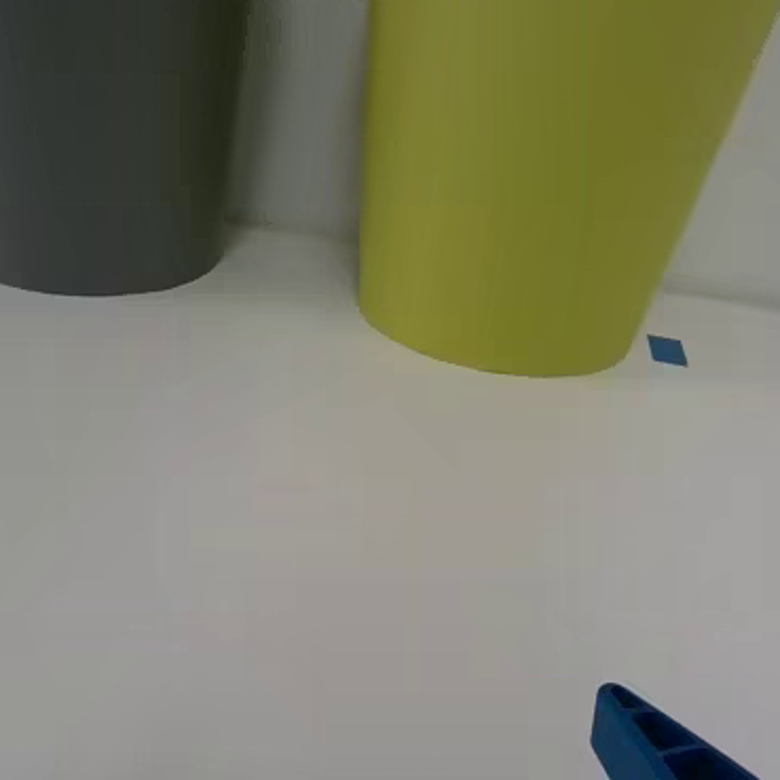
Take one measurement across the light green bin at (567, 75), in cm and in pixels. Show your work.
True span: about 16.9 cm
Edge pixels: (366, 79), (744, 91)
Span in pixels = sqrt((744 - 366)^2 + (91 - 79)^2) = 378 px
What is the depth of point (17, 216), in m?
0.430
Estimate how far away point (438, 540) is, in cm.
29.7
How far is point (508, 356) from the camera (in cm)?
41.1
